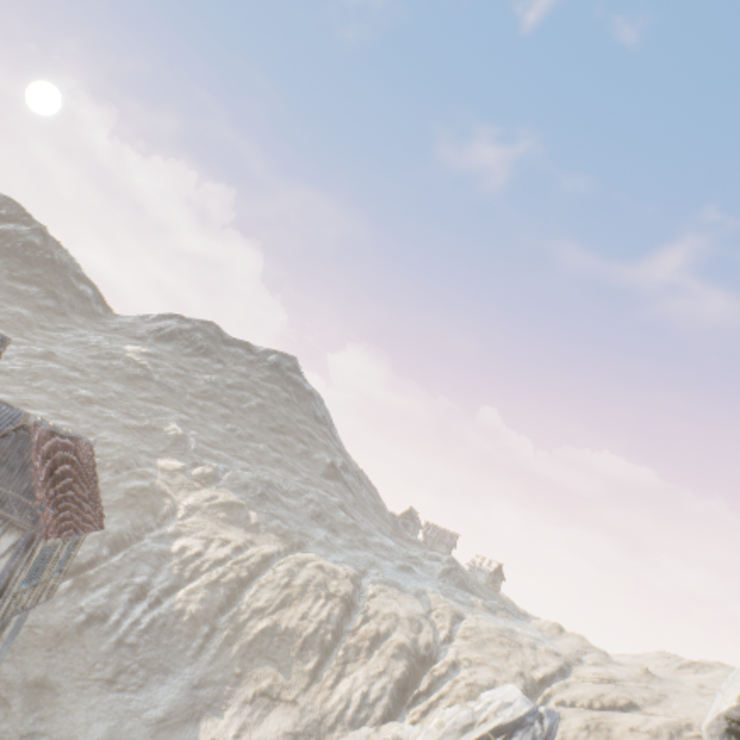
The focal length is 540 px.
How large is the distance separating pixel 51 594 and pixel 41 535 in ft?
23.3

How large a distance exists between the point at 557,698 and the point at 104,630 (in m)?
36.0

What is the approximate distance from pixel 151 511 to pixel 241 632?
56.0 feet

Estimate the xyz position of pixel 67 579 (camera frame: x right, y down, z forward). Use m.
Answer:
(-23.26, 15.61, 41.80)

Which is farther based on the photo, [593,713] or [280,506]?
[280,506]

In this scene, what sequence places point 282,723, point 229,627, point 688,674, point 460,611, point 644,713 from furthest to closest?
1. point 688,674
2. point 460,611
3. point 644,713
4. point 229,627
5. point 282,723

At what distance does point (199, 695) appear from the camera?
38715 mm

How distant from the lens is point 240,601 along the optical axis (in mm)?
49702

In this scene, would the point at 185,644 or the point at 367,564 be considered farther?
the point at 367,564

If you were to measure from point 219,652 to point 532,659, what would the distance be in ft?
101

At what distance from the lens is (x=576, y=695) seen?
166ft

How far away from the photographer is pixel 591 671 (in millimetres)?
58544

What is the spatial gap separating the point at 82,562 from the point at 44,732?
47.4 ft

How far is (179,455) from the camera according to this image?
242ft

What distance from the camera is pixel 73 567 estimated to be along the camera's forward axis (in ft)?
141

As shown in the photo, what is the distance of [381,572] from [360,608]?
45.8ft

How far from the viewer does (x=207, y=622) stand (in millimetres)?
45026

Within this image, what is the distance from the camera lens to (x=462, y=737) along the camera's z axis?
34.9 m

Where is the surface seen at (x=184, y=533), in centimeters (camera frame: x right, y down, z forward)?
(-1884, 1588, 5517)

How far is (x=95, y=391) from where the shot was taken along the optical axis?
77447 millimetres

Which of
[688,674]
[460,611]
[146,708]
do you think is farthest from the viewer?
[688,674]

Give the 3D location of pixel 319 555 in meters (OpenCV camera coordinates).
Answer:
(-6.21, 20.75, 65.27)
